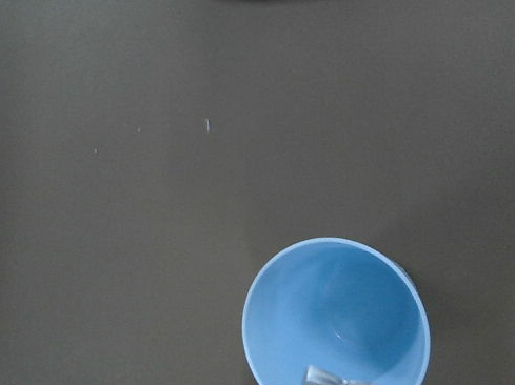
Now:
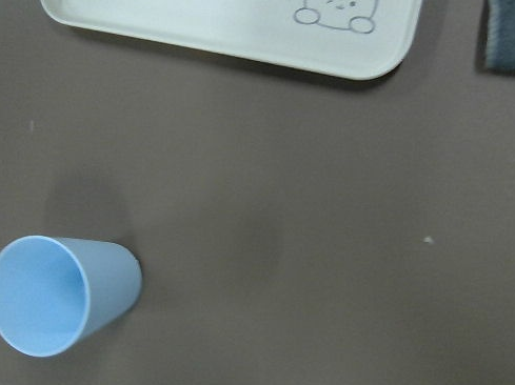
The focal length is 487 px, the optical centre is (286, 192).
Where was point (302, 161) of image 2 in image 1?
out of view
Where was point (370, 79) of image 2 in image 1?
out of view
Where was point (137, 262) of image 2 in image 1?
[406, 271]
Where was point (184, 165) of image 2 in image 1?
[446, 122]
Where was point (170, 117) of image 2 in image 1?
[407, 63]
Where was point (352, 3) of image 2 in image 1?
out of view
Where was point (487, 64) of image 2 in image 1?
out of view
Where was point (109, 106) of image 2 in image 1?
[313, 73]
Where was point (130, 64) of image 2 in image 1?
[331, 12]
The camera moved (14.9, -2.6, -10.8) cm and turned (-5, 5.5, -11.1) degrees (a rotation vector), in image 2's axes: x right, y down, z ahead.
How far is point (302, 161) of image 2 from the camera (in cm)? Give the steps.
Match in image 1: out of view, so can't triangulate
Depth by eye ≈ 35.7 cm
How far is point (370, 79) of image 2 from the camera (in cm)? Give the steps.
Match in image 1: out of view, so can't triangulate
Depth by eye ≈ 34.6 cm
